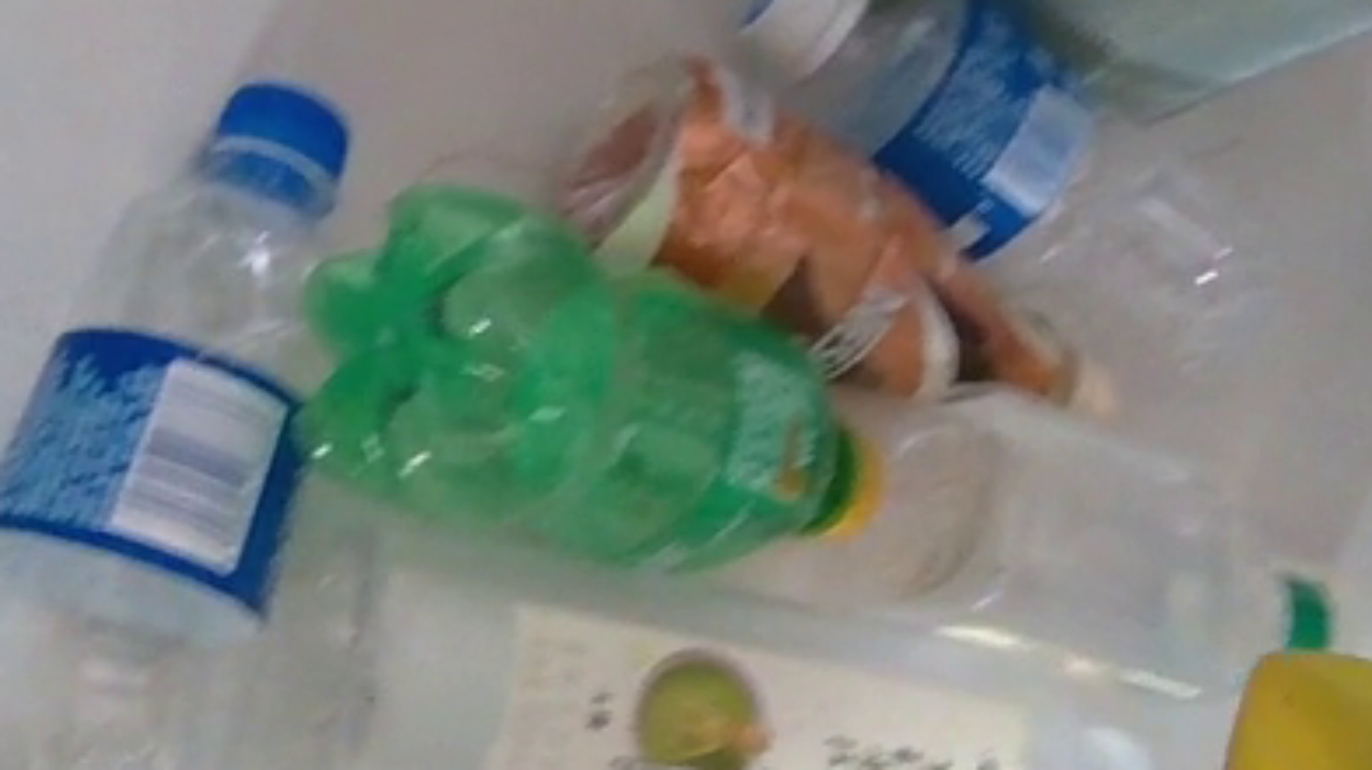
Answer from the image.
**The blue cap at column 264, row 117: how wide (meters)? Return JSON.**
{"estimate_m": 0.029}

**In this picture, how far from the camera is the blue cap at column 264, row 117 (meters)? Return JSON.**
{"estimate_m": 0.302}

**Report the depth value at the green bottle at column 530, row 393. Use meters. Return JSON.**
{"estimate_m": 0.246}

